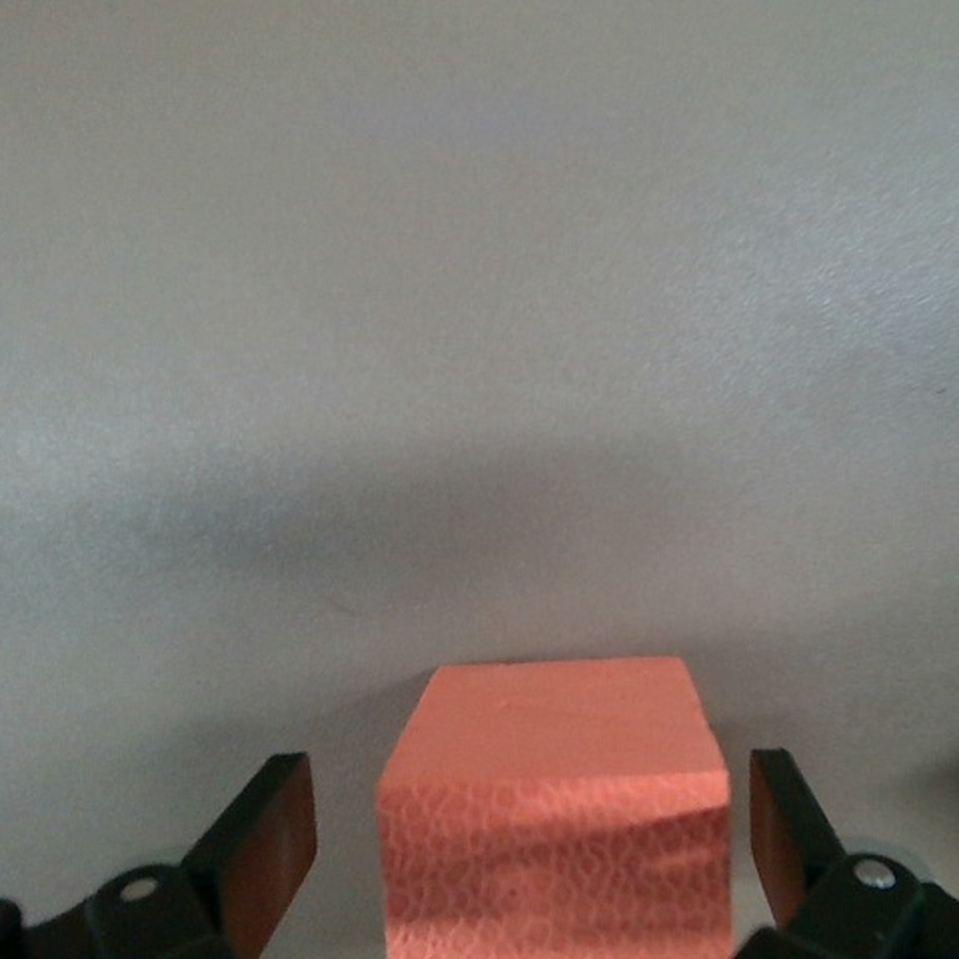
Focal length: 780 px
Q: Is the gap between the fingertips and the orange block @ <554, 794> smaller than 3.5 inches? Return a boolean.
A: true
